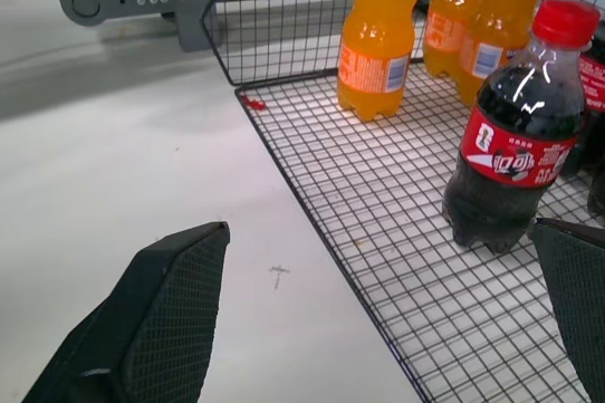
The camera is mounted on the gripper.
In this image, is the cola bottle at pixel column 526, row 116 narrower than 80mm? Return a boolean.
true

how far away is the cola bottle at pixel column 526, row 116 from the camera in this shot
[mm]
235mm

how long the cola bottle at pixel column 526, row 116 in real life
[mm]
145mm

